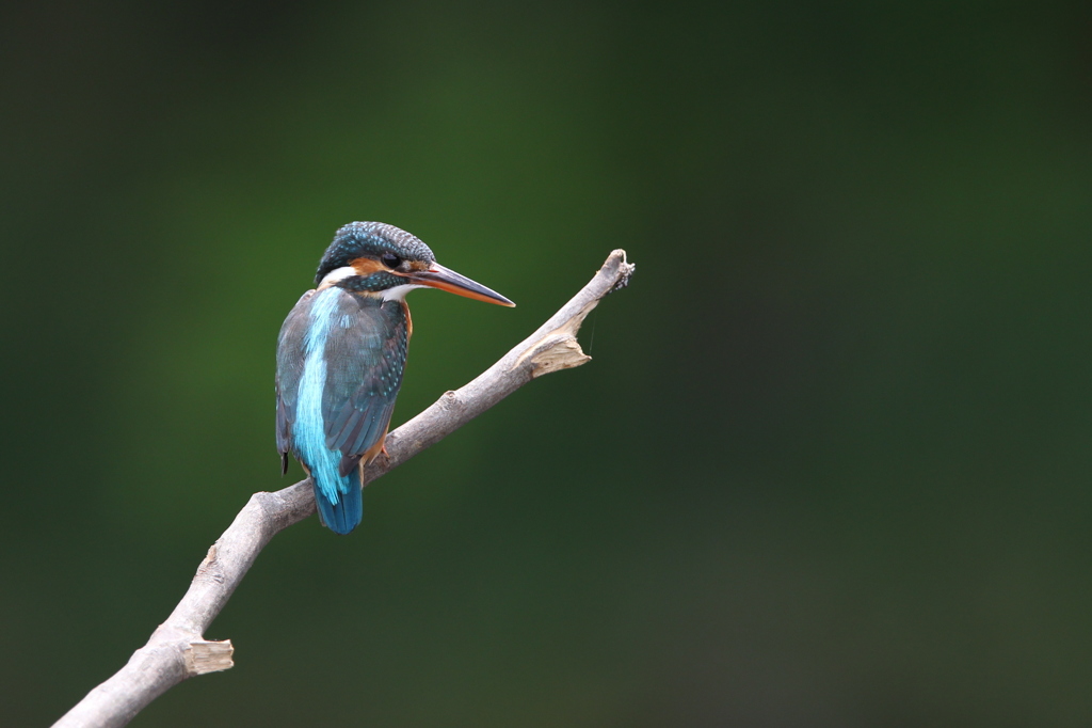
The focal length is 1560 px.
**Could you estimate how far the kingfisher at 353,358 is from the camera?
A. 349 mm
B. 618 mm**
B. 618 mm

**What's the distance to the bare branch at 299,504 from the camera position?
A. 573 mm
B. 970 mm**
A. 573 mm

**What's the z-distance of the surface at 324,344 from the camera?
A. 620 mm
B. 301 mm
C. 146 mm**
A. 620 mm

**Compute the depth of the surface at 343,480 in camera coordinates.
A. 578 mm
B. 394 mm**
A. 578 mm

